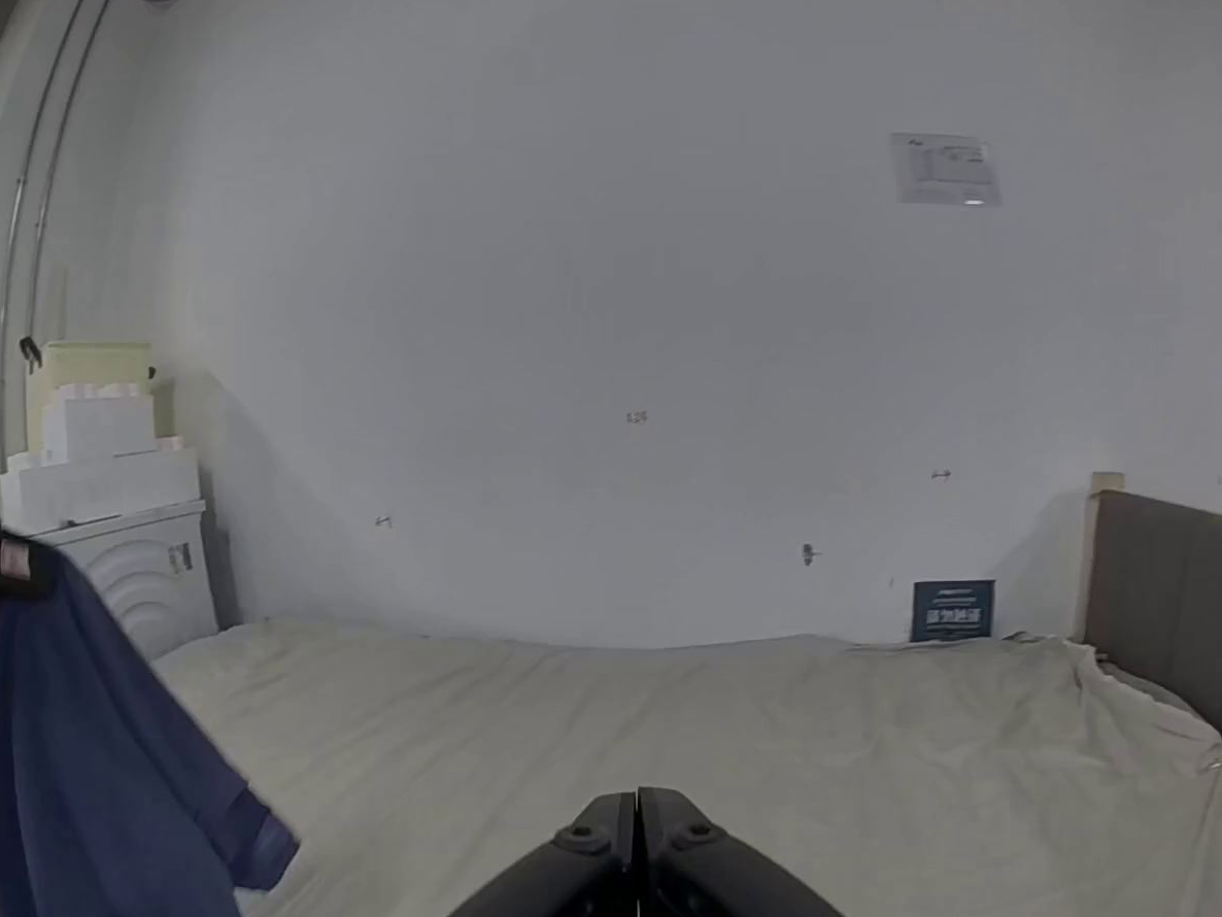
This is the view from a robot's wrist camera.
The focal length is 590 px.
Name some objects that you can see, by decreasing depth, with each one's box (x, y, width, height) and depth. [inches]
white cabinet: [38, 500, 180, 160]; 45.2 in
blue box: [910, 580, 84, 63]; 43.7 in

